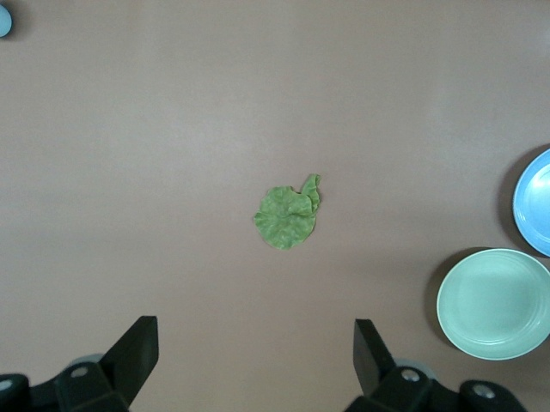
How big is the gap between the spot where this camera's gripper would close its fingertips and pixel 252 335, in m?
0.506

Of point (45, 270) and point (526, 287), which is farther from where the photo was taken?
point (45, 270)

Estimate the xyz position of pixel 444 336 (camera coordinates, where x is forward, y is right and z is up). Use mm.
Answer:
(602, 304, -231)

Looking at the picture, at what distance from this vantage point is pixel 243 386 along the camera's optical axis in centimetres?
64.9

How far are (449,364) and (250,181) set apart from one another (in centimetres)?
49.6

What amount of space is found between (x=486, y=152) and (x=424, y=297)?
0.275 metres

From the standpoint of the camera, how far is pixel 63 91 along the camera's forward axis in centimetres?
62.1

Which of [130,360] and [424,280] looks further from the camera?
[424,280]

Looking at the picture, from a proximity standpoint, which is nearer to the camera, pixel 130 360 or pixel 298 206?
pixel 130 360

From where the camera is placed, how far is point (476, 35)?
546mm

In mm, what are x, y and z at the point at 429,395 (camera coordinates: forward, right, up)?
(98, 45, -55)

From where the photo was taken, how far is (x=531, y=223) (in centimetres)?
55.7

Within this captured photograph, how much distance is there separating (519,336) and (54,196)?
897 millimetres

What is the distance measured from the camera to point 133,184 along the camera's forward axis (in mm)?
627

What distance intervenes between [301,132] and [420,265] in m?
0.319

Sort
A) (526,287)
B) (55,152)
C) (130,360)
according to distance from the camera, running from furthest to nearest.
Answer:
(55,152), (526,287), (130,360)

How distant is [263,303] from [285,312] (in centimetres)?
4.5

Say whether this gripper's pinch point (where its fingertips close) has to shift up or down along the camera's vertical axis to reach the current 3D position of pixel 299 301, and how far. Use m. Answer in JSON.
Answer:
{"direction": "down", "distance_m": 0.109}

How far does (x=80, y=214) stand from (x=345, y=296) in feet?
1.741

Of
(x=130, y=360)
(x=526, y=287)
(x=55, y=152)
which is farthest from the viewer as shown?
(x=55, y=152)

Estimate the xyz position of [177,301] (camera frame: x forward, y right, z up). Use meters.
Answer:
(0.643, -0.194, -0.179)

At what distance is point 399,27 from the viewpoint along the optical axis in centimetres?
55.6

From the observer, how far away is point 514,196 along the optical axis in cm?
54.7

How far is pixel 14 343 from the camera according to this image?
686 mm

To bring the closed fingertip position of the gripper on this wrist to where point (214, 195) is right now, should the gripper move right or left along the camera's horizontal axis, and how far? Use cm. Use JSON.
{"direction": "left", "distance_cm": 10.6}

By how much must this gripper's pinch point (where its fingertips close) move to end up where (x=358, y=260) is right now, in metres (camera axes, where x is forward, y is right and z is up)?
(0.438, 0.157, -0.030)

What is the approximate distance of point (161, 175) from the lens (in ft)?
2.034
